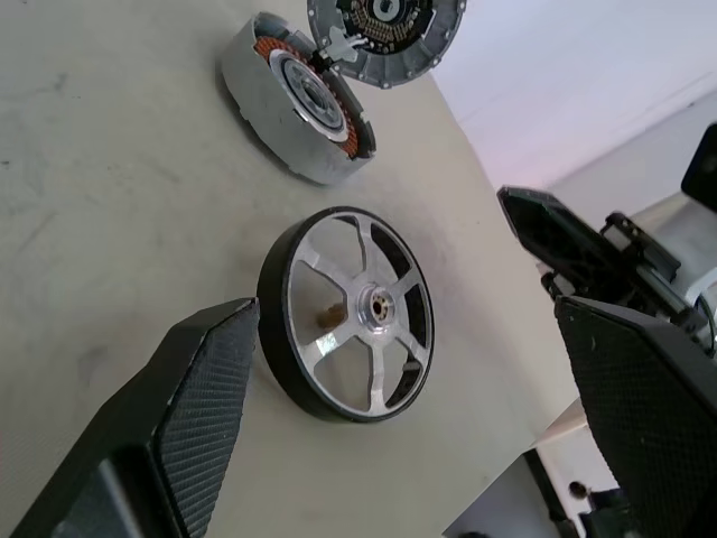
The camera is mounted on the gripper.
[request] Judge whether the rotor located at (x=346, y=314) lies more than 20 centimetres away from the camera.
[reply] Nope.
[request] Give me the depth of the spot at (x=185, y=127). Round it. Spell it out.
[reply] Eighteen centimetres.
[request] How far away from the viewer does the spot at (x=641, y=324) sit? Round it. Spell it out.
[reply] Seven centimetres.
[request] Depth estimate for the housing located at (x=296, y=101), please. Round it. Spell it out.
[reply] Twenty-one centimetres.
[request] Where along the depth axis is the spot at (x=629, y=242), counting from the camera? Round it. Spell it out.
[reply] Twenty-two centimetres.
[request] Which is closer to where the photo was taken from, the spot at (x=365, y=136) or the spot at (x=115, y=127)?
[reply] The spot at (x=115, y=127).
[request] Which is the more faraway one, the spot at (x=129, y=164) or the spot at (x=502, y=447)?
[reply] The spot at (x=502, y=447).
